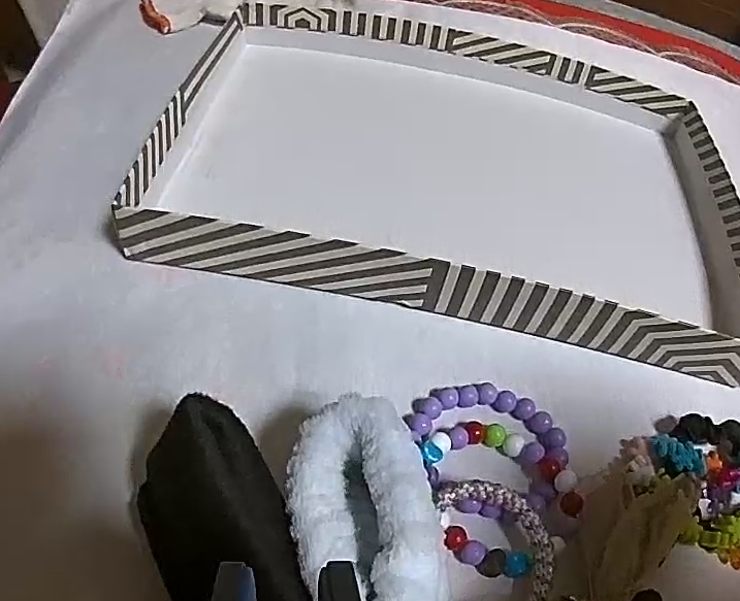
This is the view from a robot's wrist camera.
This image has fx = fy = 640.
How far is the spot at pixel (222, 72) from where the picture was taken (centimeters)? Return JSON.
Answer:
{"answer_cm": 38.9}
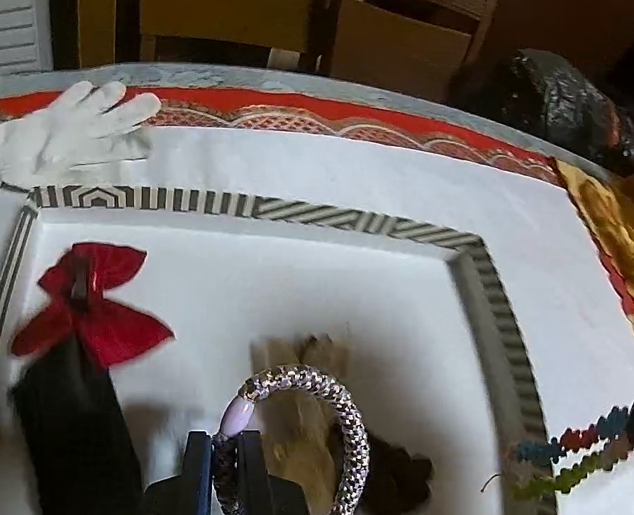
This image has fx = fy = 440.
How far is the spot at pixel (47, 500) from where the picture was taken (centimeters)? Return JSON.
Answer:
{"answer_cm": 13.7}
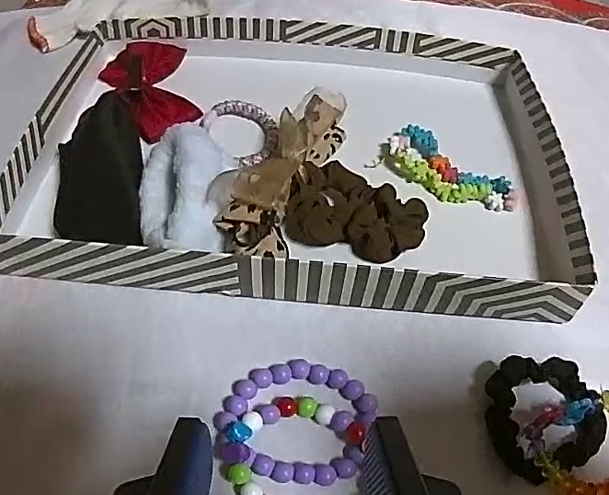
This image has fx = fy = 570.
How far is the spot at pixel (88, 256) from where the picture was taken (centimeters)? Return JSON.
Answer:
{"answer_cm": 26.9}
